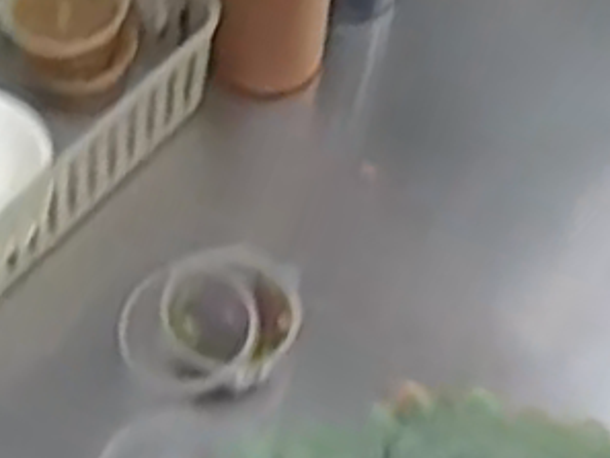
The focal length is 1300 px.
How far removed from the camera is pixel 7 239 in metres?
0.48

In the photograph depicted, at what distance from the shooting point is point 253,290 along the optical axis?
0.48 m

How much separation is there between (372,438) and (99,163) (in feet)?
0.51

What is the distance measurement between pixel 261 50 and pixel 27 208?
130 mm

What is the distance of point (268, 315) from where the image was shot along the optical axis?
48.3 cm

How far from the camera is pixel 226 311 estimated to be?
490 millimetres

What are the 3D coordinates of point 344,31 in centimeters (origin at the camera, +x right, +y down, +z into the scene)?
(1.7, -9.0, 60.0)

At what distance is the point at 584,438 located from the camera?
459mm

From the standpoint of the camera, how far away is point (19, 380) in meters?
0.56

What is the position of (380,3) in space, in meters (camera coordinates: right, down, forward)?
(0.034, -0.103, 0.605)

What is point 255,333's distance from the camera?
47.6 centimetres

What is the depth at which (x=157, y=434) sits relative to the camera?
1.558 ft

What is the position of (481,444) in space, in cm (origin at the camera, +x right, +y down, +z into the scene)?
(5.8, 7.1, 43.5)

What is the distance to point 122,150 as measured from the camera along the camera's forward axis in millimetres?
519

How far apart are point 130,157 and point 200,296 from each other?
7.0cm
